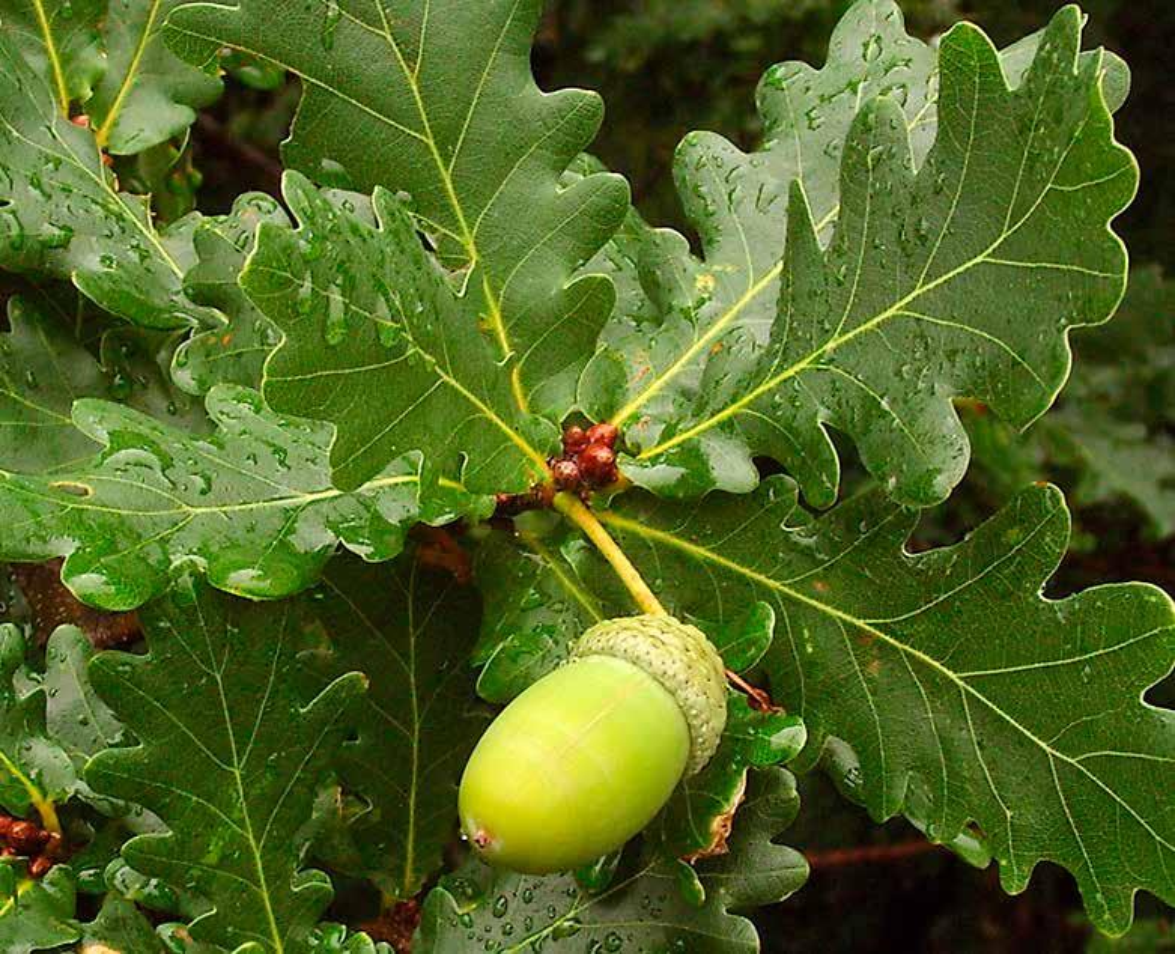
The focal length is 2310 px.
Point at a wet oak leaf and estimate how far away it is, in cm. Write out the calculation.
Position in the image: (402, 710)
Edge pixels: (399, 560), (408, 897)
Size in pixels = sqrt((408 - 399)^2 + (897 - 560)^2) = 337 px
True size ≈ 3.8 cm
Distance from the camera = focal length * true size / size in pixels = 2310 * 3.8 / 337 = 26.0 cm
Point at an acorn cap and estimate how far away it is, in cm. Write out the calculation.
Position in the image: (670, 670)
Edge pixels: (616, 619), (724, 726)
Size in pixels = sqrt((724 - 616)^2 + (726 - 619)^2) = 152 px
True size ≈ 1.5 cm
Distance from the camera = focal length * true size / size in pixels = 2310 * 1.5 / 152 = 22.8 cm
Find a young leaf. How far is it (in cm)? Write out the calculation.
Position in the image: (224, 760)
Edge pixels: (188, 580), (261, 950)
Size in pixels = sqrt((261 - 188)^2 + (950 - 580)^2) = 377 px
True size ≈ 3.8 cm
Distance from the camera = focal length * true size / size in pixels = 2310 * 3.8 / 377 = 23.3 cm
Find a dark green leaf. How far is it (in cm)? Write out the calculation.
Position in the image: (628, 899)
Edge pixels: (417, 938), (802, 862)
Size in pixels = sqrt((802 - 417)^2 + (938 - 862)^2) = 392 px
True size ≈ 4.1 cm
Distance from the camera = focal length * true size / size in pixels = 2310 * 4.1 / 392 = 24.2 cm
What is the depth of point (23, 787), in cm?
24.5
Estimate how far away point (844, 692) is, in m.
0.241
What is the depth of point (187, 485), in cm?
22.9
